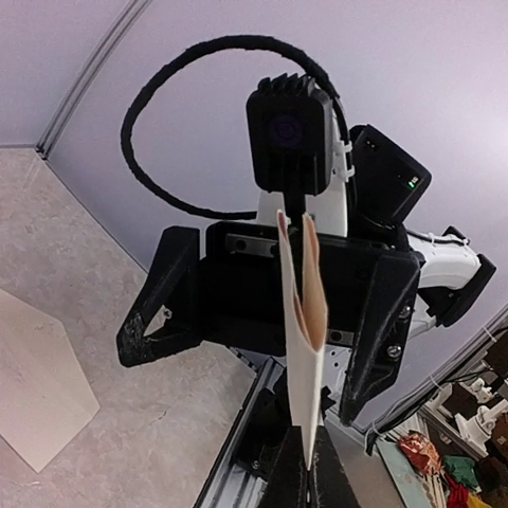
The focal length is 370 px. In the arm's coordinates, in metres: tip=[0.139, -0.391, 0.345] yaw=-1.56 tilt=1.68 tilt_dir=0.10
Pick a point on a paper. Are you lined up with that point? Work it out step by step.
Paper: at (23, 378)
Spot straight below the gripper: below the image
Error right in the image ≈ -0.139 m
Error up in the image ≈ 0.201 m
Image right, in the arm's axes = (cos(yaw), sin(yaw)) = (cos(-1.56), sin(-1.56)) = (0.011, -1.000)
Image up, in the arm's axes = (-sin(yaw), cos(yaw)) = (1.000, 0.011)
Move = error right · image right + error up · image up = -0.139 · (0.011, -1.000) + 0.201 · (1.000, 0.011) = (0.199, 0.141) m
Target = tip + move = (0.139, -0.391) + (0.199, 0.141) = (0.338, -0.250) m
Distance to move = √(0.199² + 0.141²) = 0.244 m
Lined up (within 0.02 m)? 0.244 ≥ 0.02, so no
